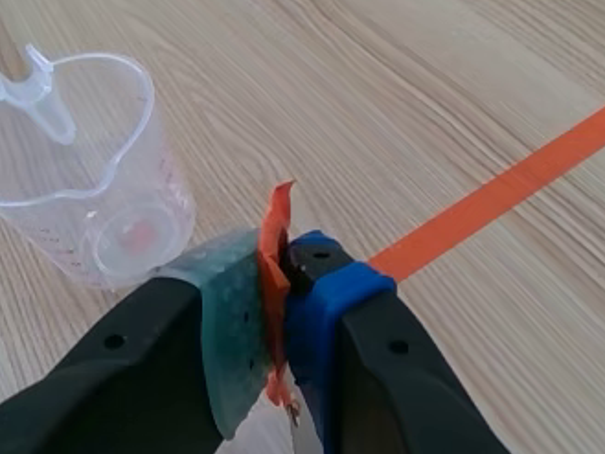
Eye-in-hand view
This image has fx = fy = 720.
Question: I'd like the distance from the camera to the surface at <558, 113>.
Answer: I'd estimate 38.3 centimetres.

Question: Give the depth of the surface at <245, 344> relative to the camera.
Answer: Maybe 11.9 centimetres.

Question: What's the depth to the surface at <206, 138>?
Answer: The surface at <206, 138> sits about 43.3 centimetres away.

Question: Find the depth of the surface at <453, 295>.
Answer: 33.2 centimetres, roughly.

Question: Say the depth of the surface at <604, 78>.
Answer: Roughly 39.0 centimetres.

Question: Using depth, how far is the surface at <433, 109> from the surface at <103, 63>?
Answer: About 17.8 centimetres.

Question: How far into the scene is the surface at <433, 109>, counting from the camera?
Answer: Approximately 40.6 centimetres.

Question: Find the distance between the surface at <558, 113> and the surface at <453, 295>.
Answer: Around 12.6 centimetres, point to point.

